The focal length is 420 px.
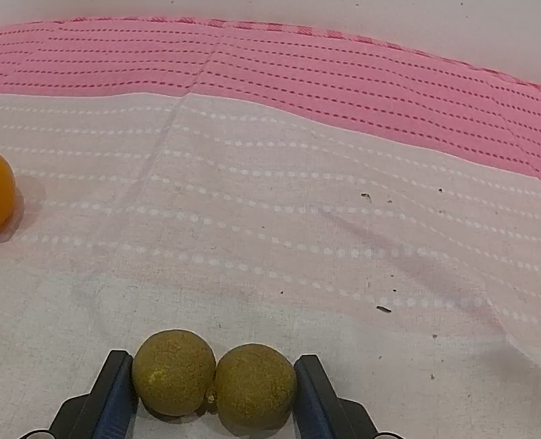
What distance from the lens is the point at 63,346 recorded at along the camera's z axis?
119 millimetres

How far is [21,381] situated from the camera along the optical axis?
10.8 centimetres

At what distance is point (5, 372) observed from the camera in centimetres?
10.8

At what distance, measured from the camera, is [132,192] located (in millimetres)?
173

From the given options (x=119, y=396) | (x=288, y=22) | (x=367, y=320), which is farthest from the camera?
(x=288, y=22)

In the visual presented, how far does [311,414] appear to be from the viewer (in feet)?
0.306

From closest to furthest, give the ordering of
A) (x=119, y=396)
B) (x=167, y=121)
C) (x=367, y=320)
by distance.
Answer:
(x=119, y=396) → (x=367, y=320) → (x=167, y=121)

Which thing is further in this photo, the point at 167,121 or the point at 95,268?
the point at 167,121

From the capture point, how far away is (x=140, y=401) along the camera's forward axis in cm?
11.1

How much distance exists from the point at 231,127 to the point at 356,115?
8.0cm

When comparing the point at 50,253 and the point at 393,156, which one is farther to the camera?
the point at 393,156

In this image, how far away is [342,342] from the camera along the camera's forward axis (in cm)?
13.5

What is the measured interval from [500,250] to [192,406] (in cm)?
15.8

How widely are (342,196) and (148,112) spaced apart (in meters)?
0.116

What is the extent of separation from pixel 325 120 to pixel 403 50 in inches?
6.29

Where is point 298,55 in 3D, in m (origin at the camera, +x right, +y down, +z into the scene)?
(0.023, -0.123, 0.297)

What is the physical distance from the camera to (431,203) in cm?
19.4

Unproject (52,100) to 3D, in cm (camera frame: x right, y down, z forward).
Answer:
(-13.3, -7.7, 22.6)

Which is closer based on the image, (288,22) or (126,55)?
(126,55)

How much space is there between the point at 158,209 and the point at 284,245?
5.4 cm

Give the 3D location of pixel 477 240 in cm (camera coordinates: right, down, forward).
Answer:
(9.9, 0.8, 18.1)

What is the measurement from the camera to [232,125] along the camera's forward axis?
216 millimetres

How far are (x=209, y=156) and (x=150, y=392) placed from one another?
0.403 ft
